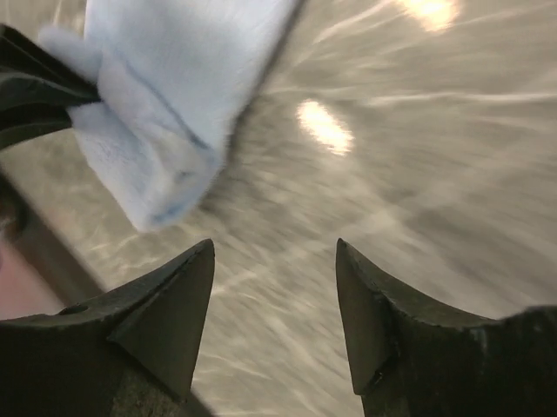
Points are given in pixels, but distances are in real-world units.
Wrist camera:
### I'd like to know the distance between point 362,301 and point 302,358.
207 millimeters

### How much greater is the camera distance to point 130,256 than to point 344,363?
104 millimeters

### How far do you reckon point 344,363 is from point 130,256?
240 millimeters

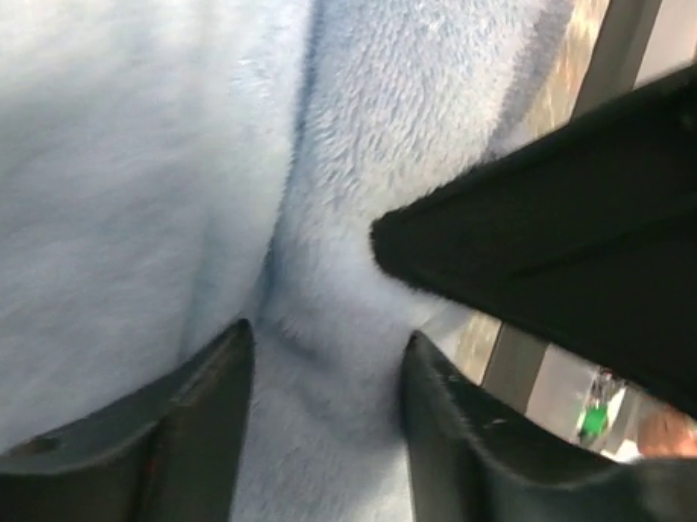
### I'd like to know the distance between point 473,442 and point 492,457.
8 millimeters

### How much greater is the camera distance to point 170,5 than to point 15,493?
60 millimeters

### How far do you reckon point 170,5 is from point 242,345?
71 millimeters

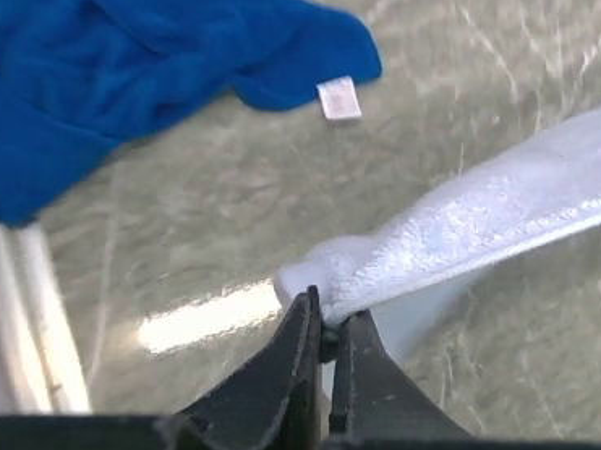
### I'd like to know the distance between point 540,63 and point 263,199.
238 millimeters

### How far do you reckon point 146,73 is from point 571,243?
317 millimeters

